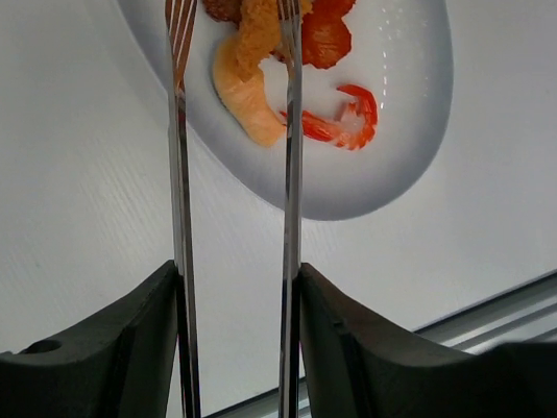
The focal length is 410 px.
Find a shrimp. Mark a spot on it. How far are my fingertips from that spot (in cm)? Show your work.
Where the fingertips would meet: at (240, 269), depth ~ 14.9 cm
Shrimp: at (242, 97), depth ~ 28.1 cm
Ahead = object depth - fingertip depth = 28.1 - 14.9 = 13.2 cm
Right of the fingertips ~ 0.0 cm
Down from the fingertips ~ -10.2 cm
Straight-line distance = sqrt(ahead**2 + right**2 + down**2) = sqrt(13.2**2 + 0.0**2 + (-10.2)**2) = 16.7 cm
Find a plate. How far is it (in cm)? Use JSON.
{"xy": [401, 56], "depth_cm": 29.5}
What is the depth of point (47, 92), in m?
0.279
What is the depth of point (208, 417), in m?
0.386
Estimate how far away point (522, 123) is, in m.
0.337
